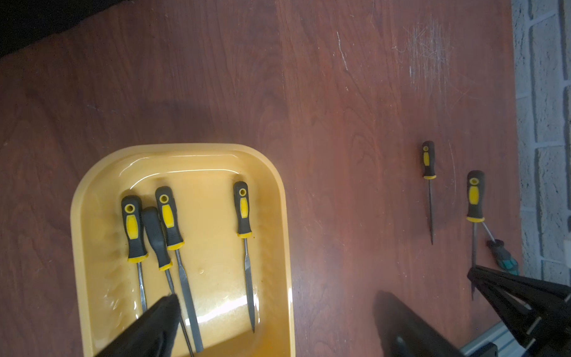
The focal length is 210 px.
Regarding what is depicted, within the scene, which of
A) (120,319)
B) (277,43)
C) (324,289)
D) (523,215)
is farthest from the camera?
(523,215)

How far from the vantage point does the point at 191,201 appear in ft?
0.767

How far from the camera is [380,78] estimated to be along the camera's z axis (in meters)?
0.349

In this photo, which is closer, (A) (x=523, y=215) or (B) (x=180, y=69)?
(B) (x=180, y=69)

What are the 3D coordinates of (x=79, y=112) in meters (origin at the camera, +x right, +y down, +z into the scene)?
(-0.201, -0.060, 0.197)

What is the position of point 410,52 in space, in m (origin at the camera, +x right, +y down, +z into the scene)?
(0.219, -0.207, 0.376)

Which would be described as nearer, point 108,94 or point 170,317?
point 170,317

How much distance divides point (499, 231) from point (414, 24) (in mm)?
467

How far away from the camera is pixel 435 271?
1.318 feet

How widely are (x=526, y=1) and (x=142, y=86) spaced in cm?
81.6

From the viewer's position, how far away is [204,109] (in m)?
0.242

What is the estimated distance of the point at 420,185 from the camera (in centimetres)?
38.5

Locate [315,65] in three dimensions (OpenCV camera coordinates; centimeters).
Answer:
(4.2, -14.9, 30.1)

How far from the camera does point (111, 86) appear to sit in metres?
0.207

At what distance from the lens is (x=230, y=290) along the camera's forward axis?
25.1 cm

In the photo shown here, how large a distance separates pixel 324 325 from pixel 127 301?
0.834 feet

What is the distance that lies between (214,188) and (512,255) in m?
0.706

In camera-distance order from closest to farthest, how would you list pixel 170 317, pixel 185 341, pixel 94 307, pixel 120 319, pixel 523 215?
1. pixel 170 317
2. pixel 94 307
3. pixel 120 319
4. pixel 185 341
5. pixel 523 215

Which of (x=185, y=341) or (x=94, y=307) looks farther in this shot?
(x=185, y=341)

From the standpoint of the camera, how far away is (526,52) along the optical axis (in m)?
0.516

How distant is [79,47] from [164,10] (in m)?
0.091

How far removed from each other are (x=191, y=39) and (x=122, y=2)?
0.224ft

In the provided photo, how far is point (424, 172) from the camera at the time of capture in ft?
1.268
